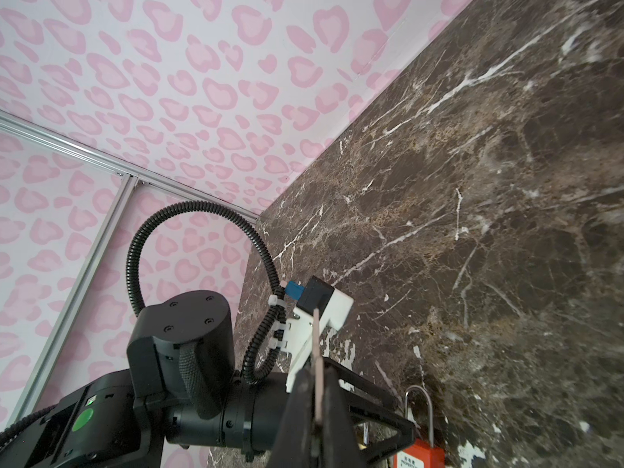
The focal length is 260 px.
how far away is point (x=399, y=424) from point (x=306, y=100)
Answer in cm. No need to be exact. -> roughly 54 centimetres
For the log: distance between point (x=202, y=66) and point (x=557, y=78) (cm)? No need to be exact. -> roughly 55 centimetres
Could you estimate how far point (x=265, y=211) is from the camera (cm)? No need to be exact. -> roughly 87 centimetres
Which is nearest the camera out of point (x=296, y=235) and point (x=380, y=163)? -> point (x=380, y=163)
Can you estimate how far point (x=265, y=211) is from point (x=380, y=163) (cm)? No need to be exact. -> roughly 53 centimetres
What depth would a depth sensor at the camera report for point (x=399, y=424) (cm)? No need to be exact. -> roughly 21 centimetres
